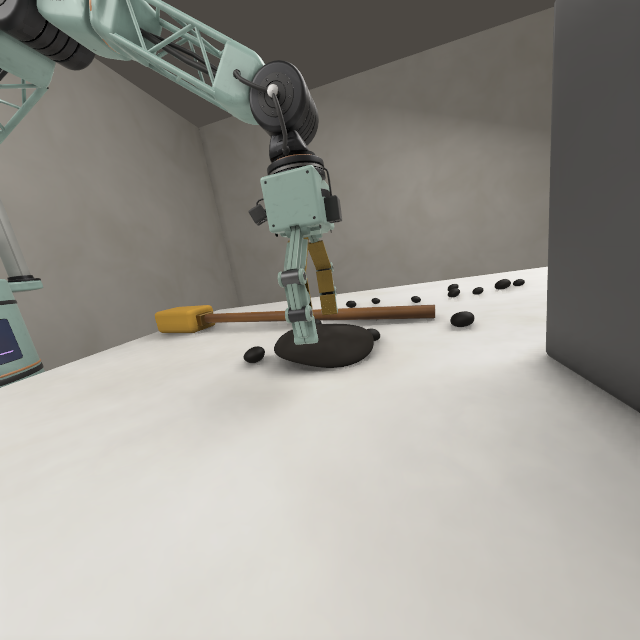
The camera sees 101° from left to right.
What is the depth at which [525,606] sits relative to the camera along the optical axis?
11.9 cm

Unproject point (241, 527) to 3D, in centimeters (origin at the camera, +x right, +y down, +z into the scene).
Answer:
(-5.3, 14.1, 17.9)

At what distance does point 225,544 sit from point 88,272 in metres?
2.11

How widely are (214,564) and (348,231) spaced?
2.91 metres

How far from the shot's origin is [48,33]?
430mm

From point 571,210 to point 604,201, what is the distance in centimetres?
4.2

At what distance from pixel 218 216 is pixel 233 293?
91.5cm

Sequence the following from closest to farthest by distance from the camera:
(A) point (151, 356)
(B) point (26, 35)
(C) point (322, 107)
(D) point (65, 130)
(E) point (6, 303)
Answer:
(B) point (26, 35) < (A) point (151, 356) < (E) point (6, 303) < (D) point (65, 130) < (C) point (322, 107)

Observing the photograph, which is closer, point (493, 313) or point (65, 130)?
point (493, 313)

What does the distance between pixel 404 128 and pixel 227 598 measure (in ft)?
10.41

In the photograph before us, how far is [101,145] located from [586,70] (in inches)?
101.90

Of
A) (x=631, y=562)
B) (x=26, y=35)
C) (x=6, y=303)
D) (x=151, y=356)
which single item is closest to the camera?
(x=631, y=562)

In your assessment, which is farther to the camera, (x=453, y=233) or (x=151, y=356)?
(x=453, y=233)

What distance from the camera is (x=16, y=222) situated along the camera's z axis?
1.37 meters

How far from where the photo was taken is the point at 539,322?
18.36 inches

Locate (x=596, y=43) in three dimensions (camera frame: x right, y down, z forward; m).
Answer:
(0.232, -0.232, 0.220)

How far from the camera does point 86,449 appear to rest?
30.4 cm

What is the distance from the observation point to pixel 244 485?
214 mm

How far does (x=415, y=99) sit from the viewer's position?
7.920 ft

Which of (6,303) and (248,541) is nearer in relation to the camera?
(248,541)

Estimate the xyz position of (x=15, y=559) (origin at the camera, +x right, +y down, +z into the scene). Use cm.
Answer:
(-21.2, 16.7, 18.3)

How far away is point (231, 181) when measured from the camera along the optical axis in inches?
117.03

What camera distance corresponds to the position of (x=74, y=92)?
1705mm
